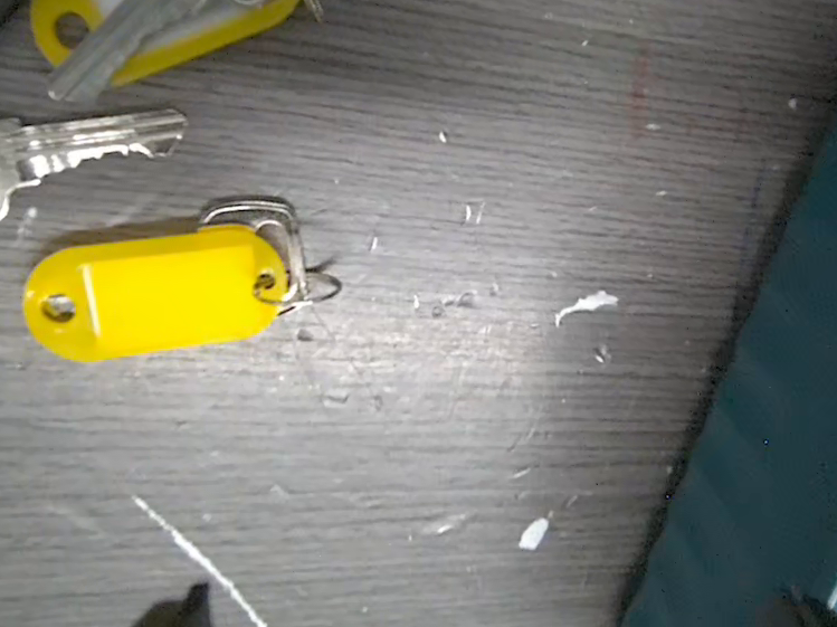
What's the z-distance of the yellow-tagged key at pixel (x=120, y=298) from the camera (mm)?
146 mm

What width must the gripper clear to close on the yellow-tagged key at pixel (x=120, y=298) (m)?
0.021 m

